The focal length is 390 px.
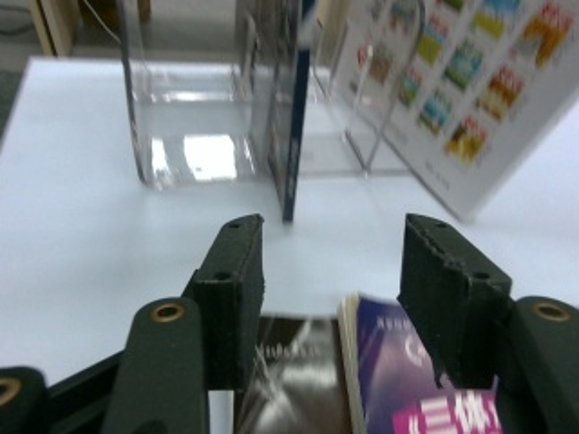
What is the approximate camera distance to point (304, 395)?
183mm

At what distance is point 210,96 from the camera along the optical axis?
1.104 feet

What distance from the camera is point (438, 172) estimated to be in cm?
28.7

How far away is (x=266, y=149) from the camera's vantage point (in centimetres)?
26.6

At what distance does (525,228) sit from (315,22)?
0.760ft

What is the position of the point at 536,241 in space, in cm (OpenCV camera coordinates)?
(18.2, 1.8, 28.2)

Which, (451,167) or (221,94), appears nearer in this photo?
(451,167)

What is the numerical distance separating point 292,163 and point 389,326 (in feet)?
0.325

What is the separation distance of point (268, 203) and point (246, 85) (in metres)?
0.118

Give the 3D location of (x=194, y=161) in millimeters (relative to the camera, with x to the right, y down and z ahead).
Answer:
(-67, -39, 279)

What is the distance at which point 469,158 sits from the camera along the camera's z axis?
0.863ft

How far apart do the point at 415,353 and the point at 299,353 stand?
58mm

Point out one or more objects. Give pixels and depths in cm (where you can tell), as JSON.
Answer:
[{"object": "purple cover", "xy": [426, 384], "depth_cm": 18.5}, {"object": "dark magazine", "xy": [295, 360], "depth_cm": 19.2}, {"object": "clear rack", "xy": [190, 116]}]

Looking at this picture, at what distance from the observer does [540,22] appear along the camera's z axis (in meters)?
0.209

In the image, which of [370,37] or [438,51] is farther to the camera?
[370,37]

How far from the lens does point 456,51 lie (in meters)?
0.255

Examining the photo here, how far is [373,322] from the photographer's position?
0.198m

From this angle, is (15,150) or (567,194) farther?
(567,194)
